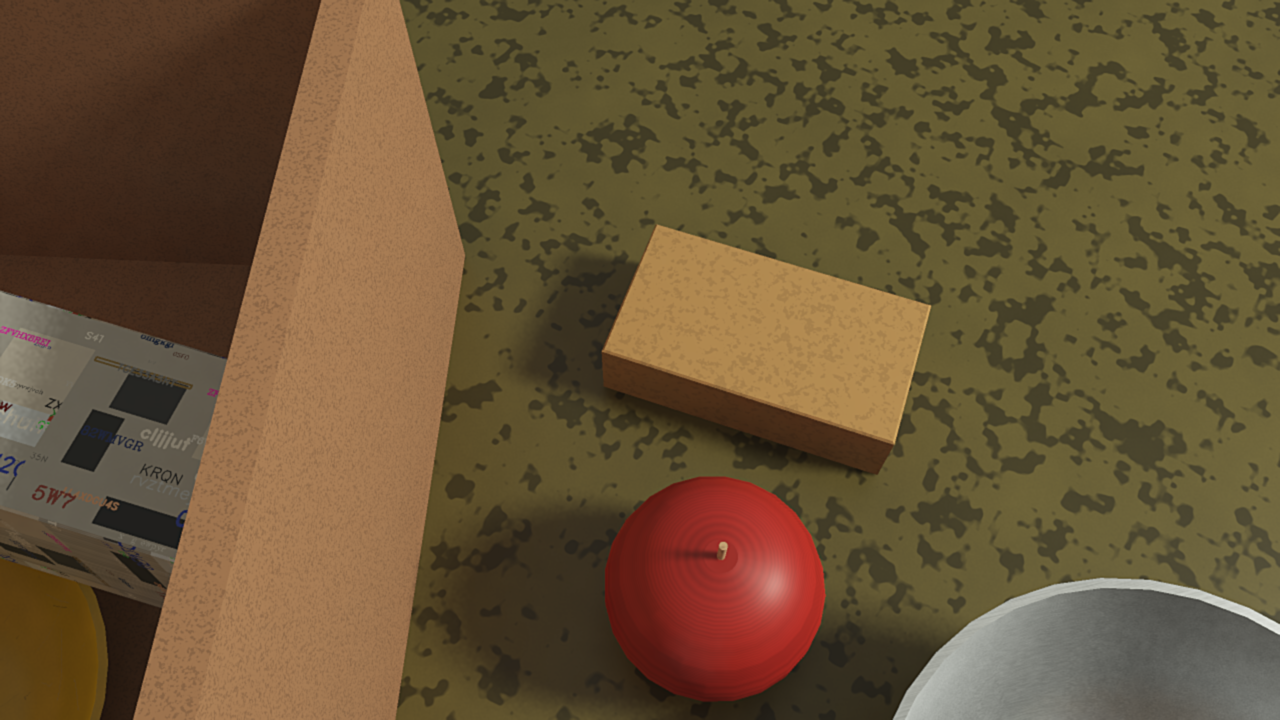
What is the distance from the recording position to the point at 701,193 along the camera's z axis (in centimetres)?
47.1

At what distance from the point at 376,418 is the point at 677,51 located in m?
0.270

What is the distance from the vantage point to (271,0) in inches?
12.39

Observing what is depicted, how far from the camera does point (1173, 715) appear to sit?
1.143ft

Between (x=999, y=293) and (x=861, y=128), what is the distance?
0.103 m

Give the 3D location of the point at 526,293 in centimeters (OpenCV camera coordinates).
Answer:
(-4.8, -2.8, 44.6)

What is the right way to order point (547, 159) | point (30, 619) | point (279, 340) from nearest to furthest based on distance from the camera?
point (279, 340) < point (30, 619) < point (547, 159)

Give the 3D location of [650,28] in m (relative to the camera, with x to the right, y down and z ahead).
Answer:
(0.005, -0.163, 0.517)

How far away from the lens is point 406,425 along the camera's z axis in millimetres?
362

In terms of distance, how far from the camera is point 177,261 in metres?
0.448

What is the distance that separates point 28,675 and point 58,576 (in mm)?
36

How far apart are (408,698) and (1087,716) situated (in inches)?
9.16

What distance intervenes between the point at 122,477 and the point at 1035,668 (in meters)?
0.290

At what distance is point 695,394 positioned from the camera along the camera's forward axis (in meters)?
0.402

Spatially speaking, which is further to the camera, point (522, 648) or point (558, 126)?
point (558, 126)

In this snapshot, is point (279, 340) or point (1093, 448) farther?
point (1093, 448)

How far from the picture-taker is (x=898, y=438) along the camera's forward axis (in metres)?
0.415

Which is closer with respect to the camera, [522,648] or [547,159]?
[522,648]

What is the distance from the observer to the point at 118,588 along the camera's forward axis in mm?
343

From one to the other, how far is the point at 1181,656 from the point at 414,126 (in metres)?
0.306

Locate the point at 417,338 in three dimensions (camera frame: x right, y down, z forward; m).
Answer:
(-0.079, -0.008, 0.373)

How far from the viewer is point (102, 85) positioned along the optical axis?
13.85 inches

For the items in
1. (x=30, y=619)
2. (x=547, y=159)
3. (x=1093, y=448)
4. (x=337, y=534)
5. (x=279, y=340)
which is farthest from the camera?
(x=547, y=159)
